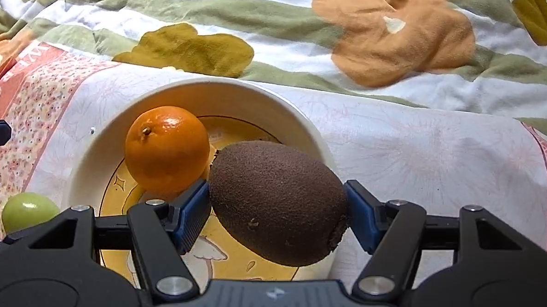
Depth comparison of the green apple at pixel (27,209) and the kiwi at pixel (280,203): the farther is the green apple.
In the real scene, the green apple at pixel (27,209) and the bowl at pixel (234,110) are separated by 183 mm, point to point.
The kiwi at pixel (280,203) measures 57 mm across.
